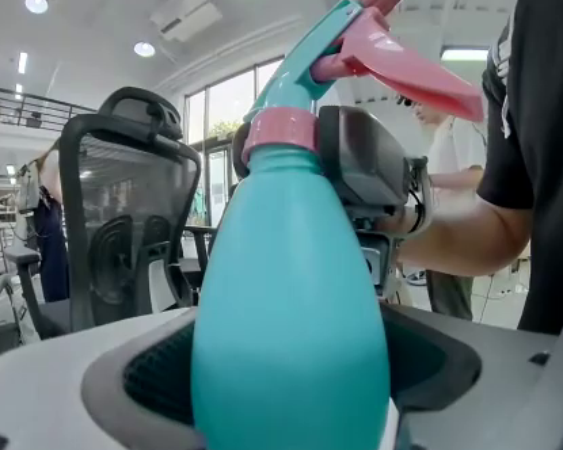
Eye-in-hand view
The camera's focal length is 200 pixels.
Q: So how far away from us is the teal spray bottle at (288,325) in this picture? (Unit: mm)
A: 54mm.
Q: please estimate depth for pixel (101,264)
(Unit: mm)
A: 445mm.
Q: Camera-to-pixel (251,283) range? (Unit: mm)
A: 60mm.
